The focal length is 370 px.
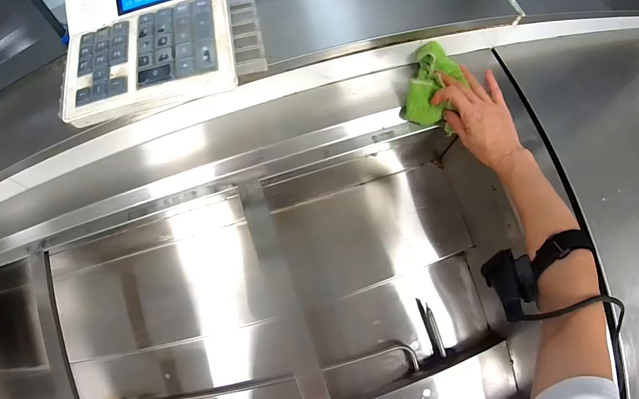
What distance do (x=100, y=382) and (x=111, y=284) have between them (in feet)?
0.932

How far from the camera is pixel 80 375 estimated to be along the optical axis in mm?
702

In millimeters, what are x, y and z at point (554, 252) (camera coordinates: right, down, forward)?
(216, 49, 285)

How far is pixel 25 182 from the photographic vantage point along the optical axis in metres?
0.406

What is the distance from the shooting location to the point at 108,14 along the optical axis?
330 mm

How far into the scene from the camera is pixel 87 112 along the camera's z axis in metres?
0.313

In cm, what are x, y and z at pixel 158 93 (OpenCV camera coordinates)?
(-15.7, -10.4, 32.5)

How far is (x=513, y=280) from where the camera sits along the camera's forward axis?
0.981 ft

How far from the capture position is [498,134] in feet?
1.336

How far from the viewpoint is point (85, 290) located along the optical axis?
0.708m

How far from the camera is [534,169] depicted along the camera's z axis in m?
0.365

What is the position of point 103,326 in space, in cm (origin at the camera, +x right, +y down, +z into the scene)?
(-48.6, 29.5, 69.8)

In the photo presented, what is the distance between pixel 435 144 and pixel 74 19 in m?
0.588

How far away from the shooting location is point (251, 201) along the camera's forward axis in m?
0.446
